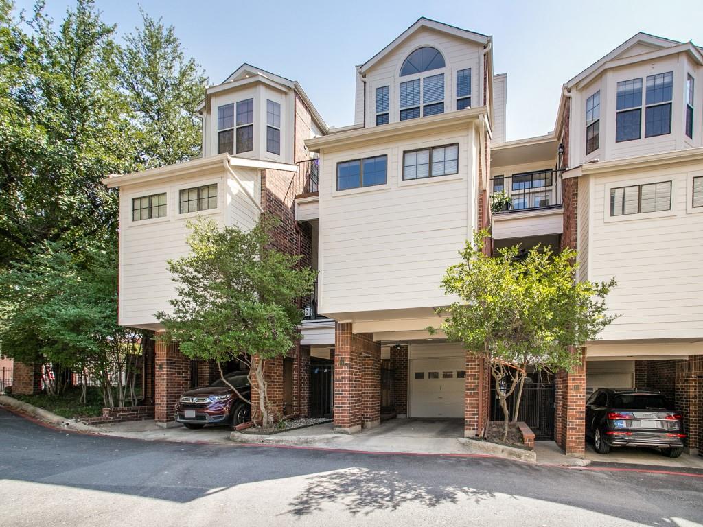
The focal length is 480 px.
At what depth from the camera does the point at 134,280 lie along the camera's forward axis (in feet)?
43.8

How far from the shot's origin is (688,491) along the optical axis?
24.6 ft

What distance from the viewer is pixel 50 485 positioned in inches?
276

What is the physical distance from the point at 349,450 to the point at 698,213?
29.1 feet

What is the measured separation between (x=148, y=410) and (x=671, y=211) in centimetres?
1527

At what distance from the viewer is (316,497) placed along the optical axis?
21.5 feet

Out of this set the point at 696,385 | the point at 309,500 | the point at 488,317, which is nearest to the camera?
the point at 309,500

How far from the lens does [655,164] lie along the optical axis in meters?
10.4

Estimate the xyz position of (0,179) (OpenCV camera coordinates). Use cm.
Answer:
(-1263, -302, 1728)

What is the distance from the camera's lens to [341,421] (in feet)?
39.0

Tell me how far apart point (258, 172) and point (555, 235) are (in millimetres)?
9205

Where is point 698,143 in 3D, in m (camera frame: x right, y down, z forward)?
(9.03, -3.13, 12.50)

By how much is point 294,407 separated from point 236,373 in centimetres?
218

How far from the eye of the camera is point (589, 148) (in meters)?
13.3

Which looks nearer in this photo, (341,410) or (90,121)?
(341,410)

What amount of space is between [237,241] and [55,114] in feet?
36.1

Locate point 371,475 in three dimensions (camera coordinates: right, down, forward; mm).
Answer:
(328, 3426, 7773)

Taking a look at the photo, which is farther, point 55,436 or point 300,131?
point 300,131

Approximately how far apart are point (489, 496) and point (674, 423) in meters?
5.88

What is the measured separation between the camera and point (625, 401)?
35.1ft

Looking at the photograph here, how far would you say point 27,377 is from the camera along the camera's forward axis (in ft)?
61.5

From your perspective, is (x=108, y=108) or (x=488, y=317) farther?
(x=108, y=108)

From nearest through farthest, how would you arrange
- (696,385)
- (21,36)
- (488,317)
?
(488,317), (696,385), (21,36)
